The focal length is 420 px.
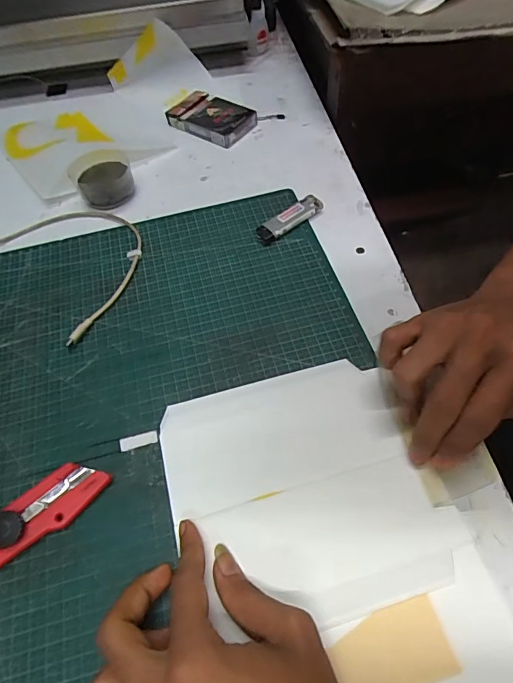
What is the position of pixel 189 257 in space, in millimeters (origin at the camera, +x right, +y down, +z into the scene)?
(-65, -82, 409)

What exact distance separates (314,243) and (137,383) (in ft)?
0.692

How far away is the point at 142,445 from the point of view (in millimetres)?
309

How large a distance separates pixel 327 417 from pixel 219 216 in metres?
0.247

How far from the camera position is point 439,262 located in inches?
50.07

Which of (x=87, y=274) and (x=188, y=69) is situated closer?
(x=87, y=274)

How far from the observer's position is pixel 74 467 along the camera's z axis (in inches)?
11.54

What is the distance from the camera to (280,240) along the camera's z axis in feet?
1.345

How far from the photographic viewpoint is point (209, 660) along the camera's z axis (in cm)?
18.5

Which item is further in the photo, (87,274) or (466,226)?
(466,226)

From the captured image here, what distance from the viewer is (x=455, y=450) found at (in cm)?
25.2

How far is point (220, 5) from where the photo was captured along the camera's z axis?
0.553 meters

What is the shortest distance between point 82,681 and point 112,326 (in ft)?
0.806

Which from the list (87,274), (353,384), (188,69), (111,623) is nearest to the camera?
(111,623)

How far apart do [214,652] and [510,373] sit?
206mm

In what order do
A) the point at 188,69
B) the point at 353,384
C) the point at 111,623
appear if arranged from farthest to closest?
1. the point at 188,69
2. the point at 353,384
3. the point at 111,623

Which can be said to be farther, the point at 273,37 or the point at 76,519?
the point at 273,37

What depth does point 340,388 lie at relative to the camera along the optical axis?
0.316m

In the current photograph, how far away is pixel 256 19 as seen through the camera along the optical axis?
0.606m

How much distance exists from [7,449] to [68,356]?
0.277 feet

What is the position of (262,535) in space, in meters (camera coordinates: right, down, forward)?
(0.004, 0.122, 0.264)

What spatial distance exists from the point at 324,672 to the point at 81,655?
0.143m

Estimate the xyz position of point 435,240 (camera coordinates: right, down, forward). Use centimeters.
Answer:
(55.1, -31.0, 128.8)
